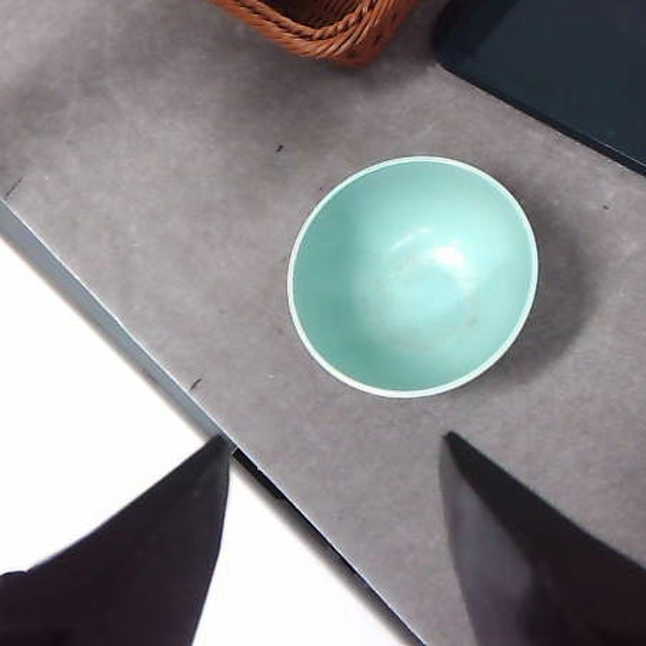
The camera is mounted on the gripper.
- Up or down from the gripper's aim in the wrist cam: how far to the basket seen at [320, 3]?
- 101 millimeters up
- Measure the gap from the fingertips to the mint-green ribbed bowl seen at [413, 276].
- 246 millimeters
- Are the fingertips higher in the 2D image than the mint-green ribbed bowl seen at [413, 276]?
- no
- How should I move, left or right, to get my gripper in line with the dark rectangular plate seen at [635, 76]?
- right
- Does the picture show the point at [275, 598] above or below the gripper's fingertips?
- below
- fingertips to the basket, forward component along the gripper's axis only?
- 372 millimeters
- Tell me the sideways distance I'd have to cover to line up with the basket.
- 7 millimeters left
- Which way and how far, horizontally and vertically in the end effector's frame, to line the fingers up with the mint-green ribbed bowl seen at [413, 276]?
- 46 millimeters right, 46 millimeters down
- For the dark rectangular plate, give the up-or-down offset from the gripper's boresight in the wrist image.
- 59 millimeters up
